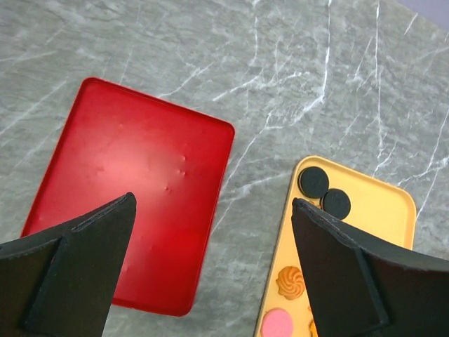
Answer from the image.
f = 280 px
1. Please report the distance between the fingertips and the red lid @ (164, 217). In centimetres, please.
About 20.5cm
